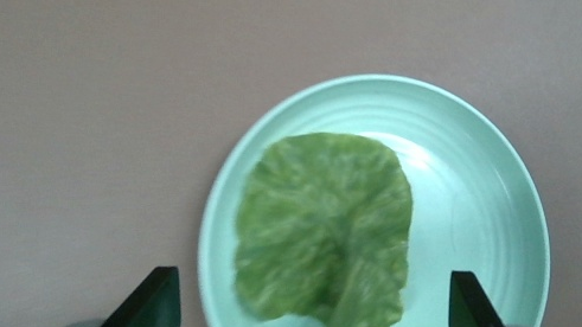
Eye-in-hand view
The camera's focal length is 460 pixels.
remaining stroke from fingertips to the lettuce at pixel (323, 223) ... 9.2 centimetres
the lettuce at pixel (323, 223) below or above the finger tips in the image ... above
